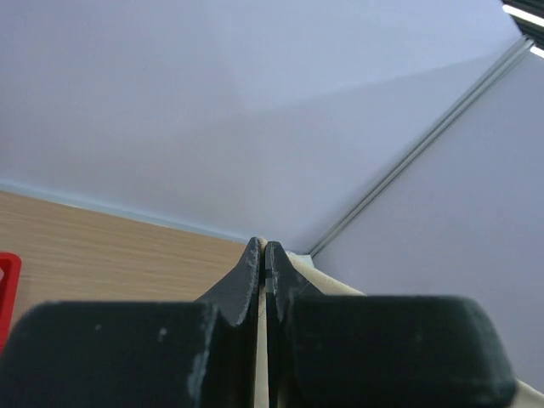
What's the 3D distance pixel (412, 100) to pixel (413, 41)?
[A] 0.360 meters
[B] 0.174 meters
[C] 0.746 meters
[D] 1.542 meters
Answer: [B]
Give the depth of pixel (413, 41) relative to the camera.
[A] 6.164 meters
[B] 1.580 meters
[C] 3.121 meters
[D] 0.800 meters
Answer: [D]
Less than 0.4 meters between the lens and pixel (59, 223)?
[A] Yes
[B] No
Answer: [B]
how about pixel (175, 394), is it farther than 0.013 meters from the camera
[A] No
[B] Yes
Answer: [B]
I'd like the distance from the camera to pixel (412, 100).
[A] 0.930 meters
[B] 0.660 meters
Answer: [A]
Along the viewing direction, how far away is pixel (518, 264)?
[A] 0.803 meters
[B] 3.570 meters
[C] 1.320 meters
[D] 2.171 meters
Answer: [A]
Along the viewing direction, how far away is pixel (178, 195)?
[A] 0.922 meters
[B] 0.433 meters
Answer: [A]
